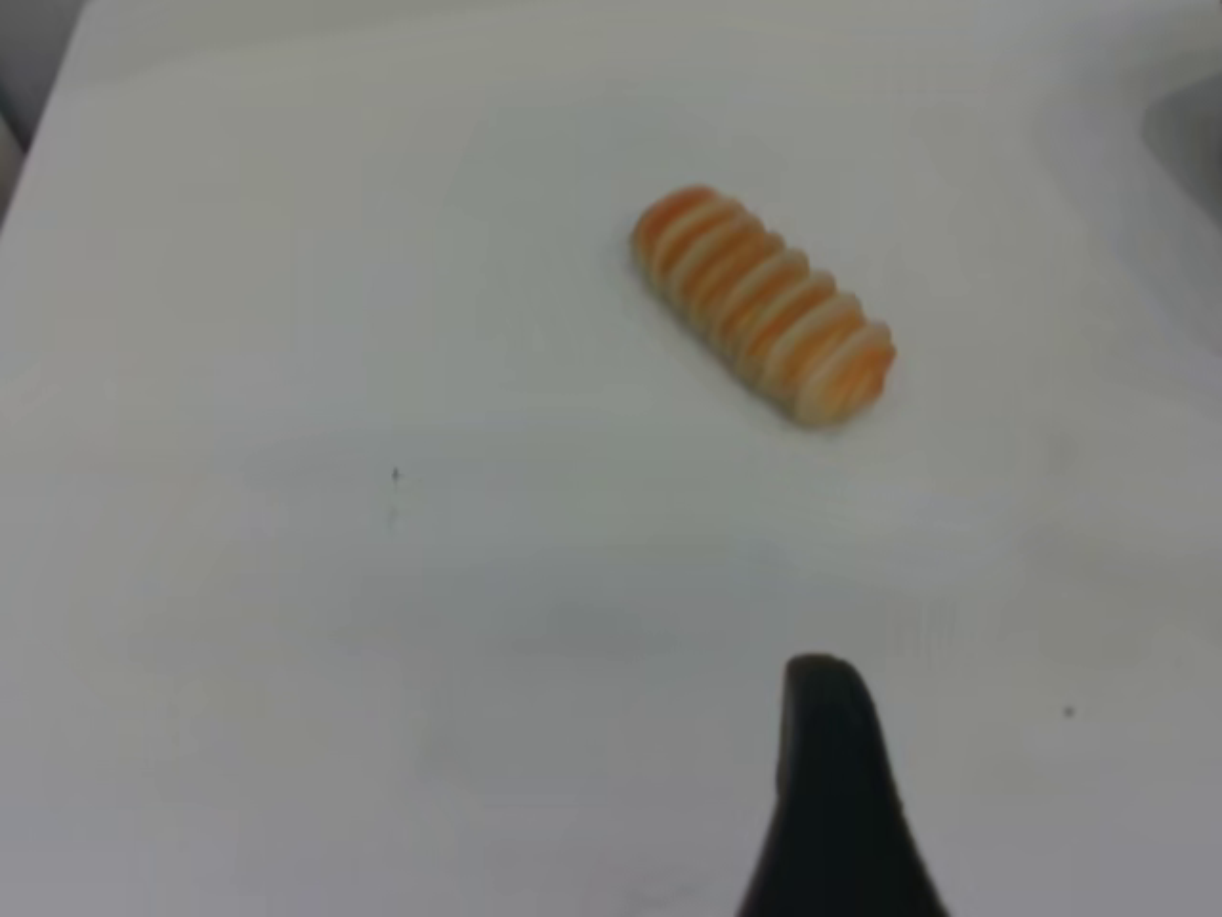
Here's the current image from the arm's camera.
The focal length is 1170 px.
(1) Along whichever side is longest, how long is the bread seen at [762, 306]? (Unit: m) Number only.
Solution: 0.143
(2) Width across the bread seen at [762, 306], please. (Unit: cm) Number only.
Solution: 6.2
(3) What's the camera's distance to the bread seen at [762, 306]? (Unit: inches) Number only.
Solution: 20.9
